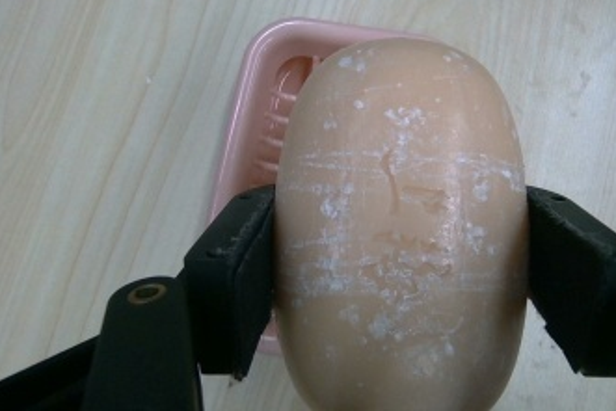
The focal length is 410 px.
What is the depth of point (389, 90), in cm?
8.0
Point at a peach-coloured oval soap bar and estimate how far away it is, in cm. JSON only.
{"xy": [402, 220], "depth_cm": 7.4}
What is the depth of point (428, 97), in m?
0.08
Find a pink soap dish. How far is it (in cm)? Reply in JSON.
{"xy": [287, 49], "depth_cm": 16.5}
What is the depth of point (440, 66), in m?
0.08
